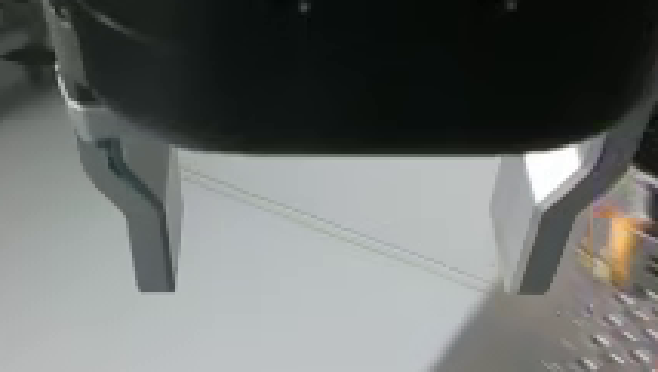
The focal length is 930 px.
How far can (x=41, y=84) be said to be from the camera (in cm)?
212.8

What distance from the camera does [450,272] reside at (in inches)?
63.06

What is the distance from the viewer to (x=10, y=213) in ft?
5.625

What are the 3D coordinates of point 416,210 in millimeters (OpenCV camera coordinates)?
(146, 41, 1568)

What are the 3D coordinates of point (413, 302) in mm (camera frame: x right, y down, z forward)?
(139, 193, 1547)

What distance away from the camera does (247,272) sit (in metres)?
1.597

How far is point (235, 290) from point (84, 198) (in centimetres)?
40.4

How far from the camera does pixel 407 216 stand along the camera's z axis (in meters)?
1.583

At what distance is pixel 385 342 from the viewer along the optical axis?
1.466 meters

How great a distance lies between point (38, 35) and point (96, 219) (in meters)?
0.582

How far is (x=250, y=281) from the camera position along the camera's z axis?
5.173ft

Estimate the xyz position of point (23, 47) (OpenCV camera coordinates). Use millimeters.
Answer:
(-675, -306, 2039)

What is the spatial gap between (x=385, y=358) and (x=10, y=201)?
0.793m

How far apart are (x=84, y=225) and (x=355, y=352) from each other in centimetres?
57.7

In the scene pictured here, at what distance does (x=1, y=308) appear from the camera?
150.0 cm

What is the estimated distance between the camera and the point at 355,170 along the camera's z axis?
5.230ft

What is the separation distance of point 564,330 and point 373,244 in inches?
45.31

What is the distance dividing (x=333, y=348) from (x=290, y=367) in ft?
0.256
